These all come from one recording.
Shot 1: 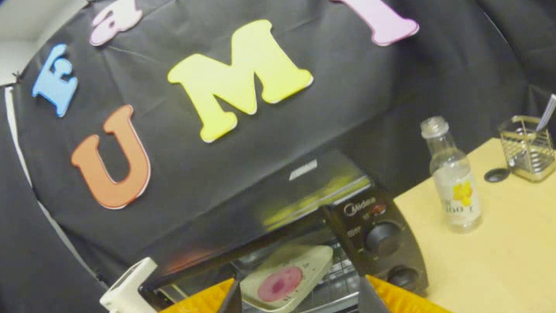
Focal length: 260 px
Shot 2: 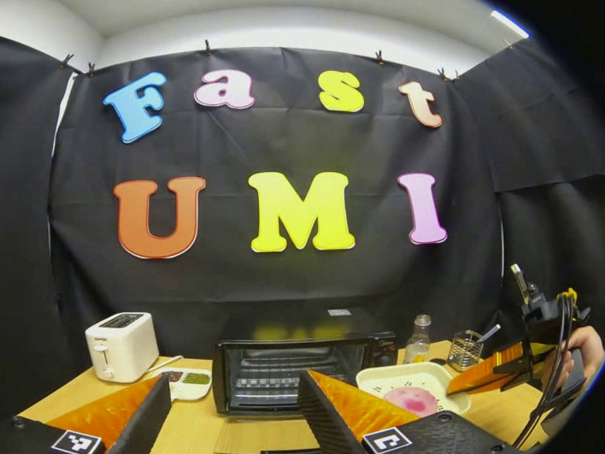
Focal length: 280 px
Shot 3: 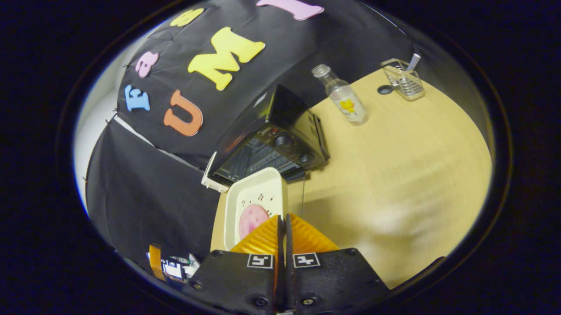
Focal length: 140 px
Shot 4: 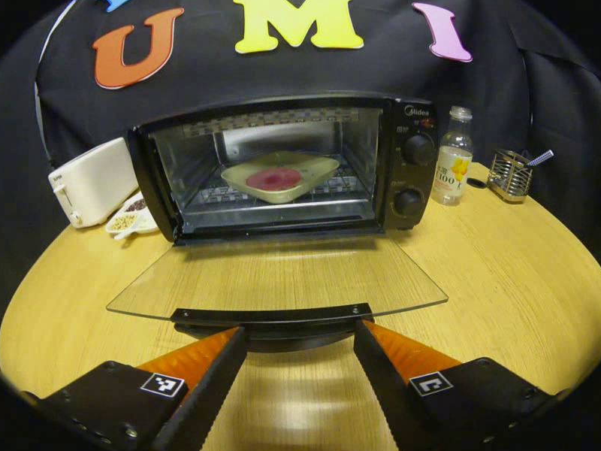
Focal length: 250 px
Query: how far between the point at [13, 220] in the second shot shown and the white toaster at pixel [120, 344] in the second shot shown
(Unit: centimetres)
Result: ~55.8 cm
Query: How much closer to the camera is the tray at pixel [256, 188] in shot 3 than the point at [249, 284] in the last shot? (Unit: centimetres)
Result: 3.7 cm
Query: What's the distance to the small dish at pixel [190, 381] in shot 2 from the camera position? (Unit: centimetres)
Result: ~49.1 cm
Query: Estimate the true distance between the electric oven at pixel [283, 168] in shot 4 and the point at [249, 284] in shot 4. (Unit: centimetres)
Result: ~19.0 cm
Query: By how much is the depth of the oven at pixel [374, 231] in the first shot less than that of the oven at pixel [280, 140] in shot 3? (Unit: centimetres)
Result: 5.3 cm
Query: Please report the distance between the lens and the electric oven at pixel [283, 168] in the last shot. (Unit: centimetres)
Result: ~33.8 cm
